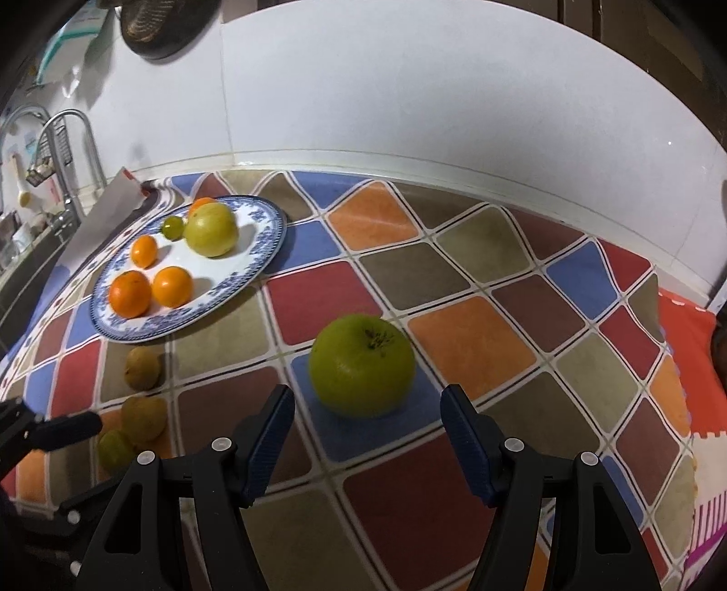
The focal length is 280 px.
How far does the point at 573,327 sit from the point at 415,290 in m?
0.133

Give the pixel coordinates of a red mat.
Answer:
[686, 337]

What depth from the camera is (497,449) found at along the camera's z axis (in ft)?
0.235

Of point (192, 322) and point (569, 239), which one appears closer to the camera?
point (192, 322)

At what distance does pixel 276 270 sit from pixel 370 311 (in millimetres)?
85

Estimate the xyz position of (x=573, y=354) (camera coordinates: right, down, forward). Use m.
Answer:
(0.149, 0.031, 0.161)

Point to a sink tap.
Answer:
(55, 147)

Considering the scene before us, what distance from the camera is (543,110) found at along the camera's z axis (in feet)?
0.537

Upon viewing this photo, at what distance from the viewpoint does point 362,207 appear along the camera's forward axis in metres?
0.253

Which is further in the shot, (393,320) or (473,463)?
(393,320)

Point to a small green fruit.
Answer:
(116, 450)

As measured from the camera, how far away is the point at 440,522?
0.099 metres

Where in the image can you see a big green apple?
[361, 364]

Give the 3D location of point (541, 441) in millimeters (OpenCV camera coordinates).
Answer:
(97, 72, 122)

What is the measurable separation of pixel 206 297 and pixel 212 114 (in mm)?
258

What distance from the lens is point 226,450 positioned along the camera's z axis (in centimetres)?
6.7

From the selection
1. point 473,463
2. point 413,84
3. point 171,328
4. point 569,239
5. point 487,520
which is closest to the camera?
point 473,463

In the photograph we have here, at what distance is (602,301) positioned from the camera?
0.197 metres

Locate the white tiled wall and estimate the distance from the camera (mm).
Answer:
(409, 114), 212 mm

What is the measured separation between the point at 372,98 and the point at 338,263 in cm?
16.5

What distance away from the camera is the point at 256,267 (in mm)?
195

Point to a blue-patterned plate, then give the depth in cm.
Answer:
(268, 246), 21.6 cm

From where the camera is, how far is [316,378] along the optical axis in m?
0.121
